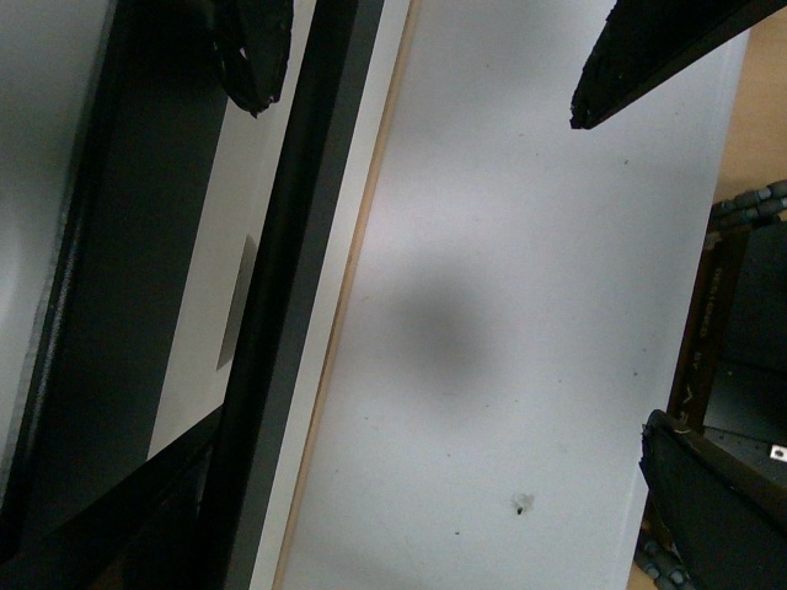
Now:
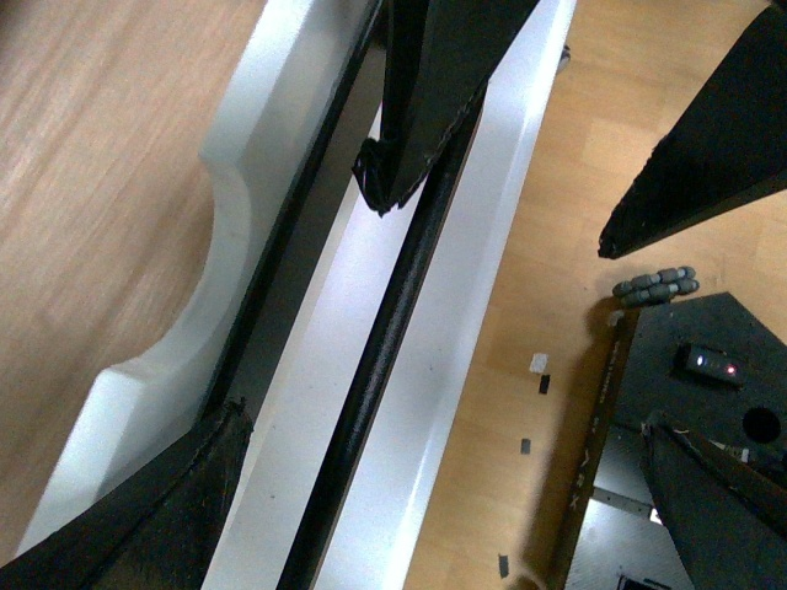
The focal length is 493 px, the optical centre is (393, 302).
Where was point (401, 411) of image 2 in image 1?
[601, 424]
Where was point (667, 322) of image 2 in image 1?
[781, 243]
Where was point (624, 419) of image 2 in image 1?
[735, 353]
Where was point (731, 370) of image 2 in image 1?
out of view
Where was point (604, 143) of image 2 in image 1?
hidden
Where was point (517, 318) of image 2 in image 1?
hidden
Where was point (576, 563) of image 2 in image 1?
hidden
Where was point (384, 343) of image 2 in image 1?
moved
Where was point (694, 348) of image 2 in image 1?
out of view
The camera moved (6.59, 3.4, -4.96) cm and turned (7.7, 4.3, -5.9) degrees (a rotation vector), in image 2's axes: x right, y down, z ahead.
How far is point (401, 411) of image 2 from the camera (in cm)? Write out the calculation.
Same point in image 1: (601, 424)
Lens distortion: small
With the camera's turn undone = (601, 424) rotated by (-7.7, -4.3, 5.9) degrees = (550, 512)
Shift in x = 550 − 401 = 149 px
Pixels from centre = 550 − 393 = 157 px
Depth = (focal length × move right − pixels from centre × move ahead) / shift = (493 × 6.59 − 157 × (-4.96)) / 149 = (3248.87 − (-778.72)) / 149 = 4027.59 / 149 = 27.0 cm
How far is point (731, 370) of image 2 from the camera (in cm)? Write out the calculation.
Same point in image 1: out of view, so can't triangulate
Depth by eye ≈ 75.4 cm
